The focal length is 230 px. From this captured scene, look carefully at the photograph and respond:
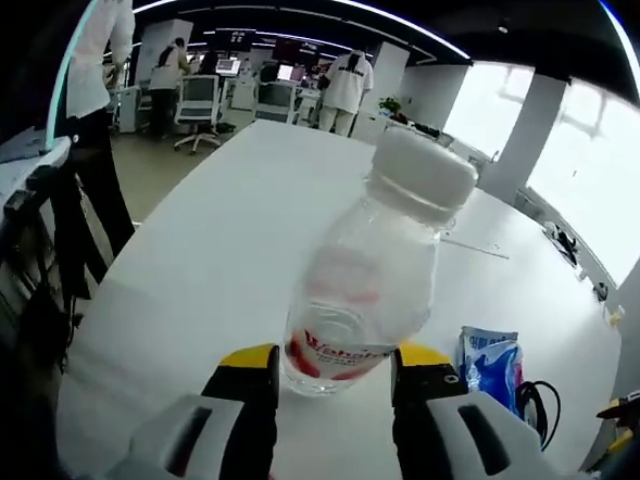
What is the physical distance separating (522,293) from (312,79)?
347.7cm

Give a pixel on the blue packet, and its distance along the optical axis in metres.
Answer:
(489, 362), 0.160 metres

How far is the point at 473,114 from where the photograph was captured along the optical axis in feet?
9.486

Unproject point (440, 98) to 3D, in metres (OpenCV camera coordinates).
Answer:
(2.545, -3.116, 3.760)

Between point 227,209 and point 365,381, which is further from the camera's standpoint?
point 227,209

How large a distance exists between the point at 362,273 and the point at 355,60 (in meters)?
2.811

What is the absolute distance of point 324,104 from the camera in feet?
7.610

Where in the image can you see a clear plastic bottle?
(369,280)

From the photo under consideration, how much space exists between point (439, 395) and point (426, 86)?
6.229m

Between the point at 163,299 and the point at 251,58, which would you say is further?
the point at 251,58

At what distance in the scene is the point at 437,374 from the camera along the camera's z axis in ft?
0.236

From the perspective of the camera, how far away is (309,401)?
0.144 metres

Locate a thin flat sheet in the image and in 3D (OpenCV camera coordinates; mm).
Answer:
(482,248), at (368, 16, 424)

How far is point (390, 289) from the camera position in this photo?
0.220 ft

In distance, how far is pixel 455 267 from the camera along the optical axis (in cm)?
33.4

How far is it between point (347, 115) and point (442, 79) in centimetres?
342.9

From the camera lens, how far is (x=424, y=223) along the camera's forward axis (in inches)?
2.42

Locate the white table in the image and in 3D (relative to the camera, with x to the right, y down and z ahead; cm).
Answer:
(230, 248), at (-10.3, 0.9, 25.0)

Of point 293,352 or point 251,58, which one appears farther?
point 251,58

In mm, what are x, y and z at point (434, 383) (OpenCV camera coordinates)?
(42, 54, 66)

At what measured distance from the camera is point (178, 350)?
0.479 feet
